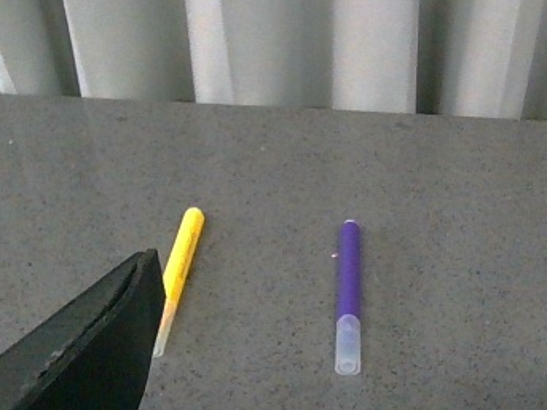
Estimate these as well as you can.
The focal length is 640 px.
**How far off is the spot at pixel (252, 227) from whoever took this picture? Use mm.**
Roughly 516 mm.

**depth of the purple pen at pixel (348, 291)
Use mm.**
Roughly 441 mm.

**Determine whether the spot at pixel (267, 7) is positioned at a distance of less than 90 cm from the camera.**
Yes.

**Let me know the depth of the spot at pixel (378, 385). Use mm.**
Roughly 389 mm.

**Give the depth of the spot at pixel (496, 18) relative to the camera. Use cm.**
Roughly 57.3 cm.

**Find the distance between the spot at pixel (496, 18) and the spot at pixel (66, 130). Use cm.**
Roughly 43.6 cm.

